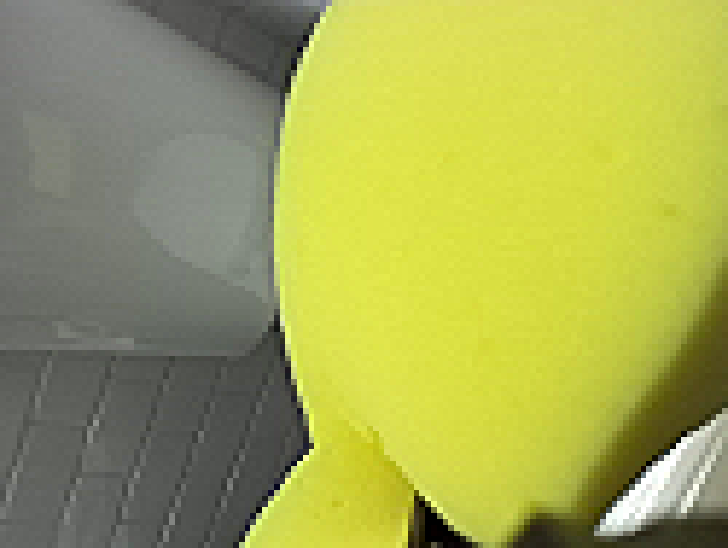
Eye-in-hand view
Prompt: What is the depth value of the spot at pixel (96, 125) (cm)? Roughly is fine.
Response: 49

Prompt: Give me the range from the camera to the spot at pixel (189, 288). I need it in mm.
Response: 579

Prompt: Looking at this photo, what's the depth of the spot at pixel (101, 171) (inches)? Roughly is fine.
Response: 20

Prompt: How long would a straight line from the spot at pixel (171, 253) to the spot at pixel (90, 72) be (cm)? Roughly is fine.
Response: 19

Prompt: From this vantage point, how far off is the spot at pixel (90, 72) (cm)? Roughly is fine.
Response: 48

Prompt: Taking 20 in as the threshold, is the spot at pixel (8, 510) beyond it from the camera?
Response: yep

